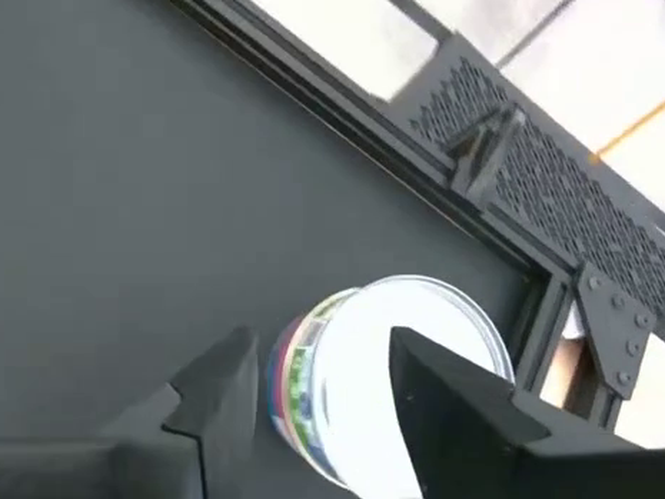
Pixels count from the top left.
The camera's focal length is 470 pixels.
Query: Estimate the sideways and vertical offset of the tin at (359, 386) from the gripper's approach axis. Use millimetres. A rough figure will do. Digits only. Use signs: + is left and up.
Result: [-17, -43]
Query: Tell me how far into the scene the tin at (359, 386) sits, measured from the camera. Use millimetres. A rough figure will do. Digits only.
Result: 163
